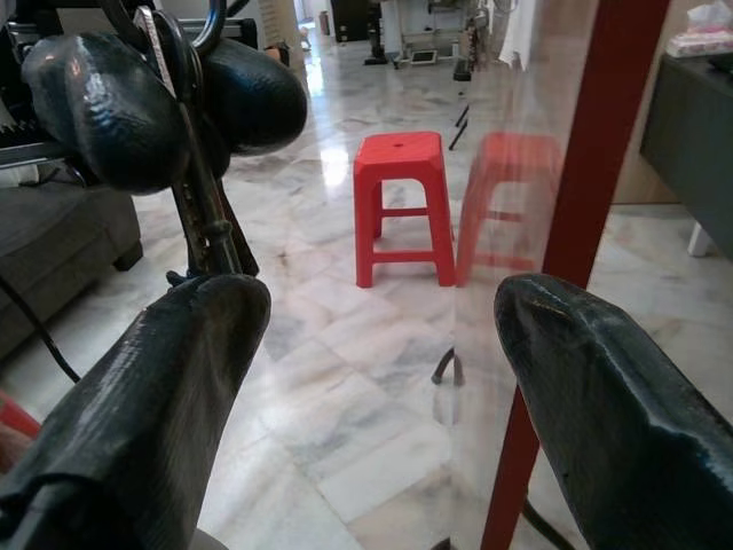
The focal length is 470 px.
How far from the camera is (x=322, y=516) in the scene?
931 mm

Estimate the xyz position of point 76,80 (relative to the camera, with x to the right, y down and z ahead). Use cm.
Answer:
(-5.6, -3.7, 8.9)

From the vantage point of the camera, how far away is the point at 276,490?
988 mm

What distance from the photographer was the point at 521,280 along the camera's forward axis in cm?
9.3

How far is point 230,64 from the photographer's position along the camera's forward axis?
12.2 centimetres

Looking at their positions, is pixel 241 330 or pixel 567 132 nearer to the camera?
pixel 241 330

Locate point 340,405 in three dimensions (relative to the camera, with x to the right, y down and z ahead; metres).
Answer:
(-0.061, 0.339, 1.153)

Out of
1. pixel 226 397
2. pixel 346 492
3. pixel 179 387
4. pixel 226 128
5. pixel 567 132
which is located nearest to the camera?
pixel 179 387

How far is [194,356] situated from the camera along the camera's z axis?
66 mm

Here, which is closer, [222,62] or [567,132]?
[222,62]

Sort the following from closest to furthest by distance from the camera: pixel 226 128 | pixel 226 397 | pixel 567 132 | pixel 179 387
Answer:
pixel 179 387 < pixel 226 397 < pixel 226 128 < pixel 567 132

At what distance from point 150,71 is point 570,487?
4.27 inches

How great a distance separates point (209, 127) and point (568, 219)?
130 mm

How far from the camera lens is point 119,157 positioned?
85 millimetres

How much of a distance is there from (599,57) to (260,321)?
0.431 feet

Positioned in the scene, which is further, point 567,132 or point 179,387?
point 567,132

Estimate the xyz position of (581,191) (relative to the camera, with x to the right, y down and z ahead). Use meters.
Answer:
(0.078, -0.028, 0.165)

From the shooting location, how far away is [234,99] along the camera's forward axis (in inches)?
4.85

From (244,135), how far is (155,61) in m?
0.03

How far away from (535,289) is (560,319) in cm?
1.3

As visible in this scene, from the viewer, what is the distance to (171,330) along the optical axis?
0.07 meters

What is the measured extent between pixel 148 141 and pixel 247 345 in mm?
43

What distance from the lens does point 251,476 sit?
102.3cm
